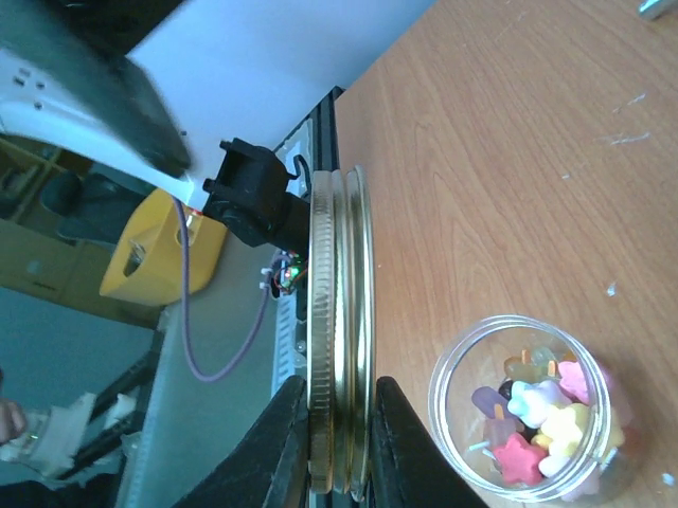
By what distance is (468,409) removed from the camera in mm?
270

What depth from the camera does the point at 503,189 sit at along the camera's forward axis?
0.323 metres

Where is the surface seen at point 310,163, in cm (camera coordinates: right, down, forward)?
(-4.3, -13.3, 61.5)

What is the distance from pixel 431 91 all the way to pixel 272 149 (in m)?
0.396

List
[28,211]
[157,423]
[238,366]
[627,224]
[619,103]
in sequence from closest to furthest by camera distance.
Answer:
1. [627,224]
2. [619,103]
3. [238,366]
4. [157,423]
5. [28,211]

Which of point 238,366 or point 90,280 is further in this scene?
point 90,280

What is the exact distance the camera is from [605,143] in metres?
0.275

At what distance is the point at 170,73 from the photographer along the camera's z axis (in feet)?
2.151

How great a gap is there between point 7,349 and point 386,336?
3.012m

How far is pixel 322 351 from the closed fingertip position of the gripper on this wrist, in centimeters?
2.7

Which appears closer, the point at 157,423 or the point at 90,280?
the point at 157,423

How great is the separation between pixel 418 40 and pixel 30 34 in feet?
1.676

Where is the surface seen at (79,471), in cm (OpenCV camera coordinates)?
(-53.4, 44.9, 84.4)

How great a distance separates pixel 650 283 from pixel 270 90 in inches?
24.06

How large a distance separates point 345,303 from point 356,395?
1.6cm

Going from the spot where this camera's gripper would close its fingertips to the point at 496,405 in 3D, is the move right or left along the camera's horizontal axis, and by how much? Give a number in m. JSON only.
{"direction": "right", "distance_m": 0.083}

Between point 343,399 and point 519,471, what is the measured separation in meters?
0.166

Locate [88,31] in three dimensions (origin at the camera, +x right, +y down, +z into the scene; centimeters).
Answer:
(-7.6, -6.7, 12.3)

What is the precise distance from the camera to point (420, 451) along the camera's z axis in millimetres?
62

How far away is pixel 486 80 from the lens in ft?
1.288

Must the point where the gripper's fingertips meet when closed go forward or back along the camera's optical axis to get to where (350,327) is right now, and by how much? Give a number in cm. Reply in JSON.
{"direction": "back", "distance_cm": 2.0}

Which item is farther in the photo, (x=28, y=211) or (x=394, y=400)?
(x=28, y=211)

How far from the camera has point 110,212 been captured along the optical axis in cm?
252.6

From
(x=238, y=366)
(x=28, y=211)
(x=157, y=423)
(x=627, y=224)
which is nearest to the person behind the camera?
(x=627, y=224)

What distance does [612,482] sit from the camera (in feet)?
0.632

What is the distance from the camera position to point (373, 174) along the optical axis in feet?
1.550

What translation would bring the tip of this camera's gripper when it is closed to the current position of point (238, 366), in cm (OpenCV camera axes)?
(-12.8, 11.0, 42.8)
